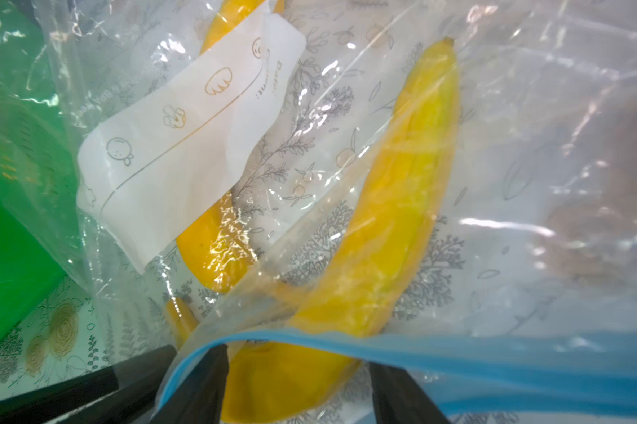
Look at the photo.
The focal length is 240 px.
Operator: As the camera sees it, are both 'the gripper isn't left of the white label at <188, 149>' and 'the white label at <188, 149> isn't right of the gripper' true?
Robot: Yes
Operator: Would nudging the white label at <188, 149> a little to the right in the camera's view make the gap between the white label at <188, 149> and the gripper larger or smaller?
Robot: Smaller
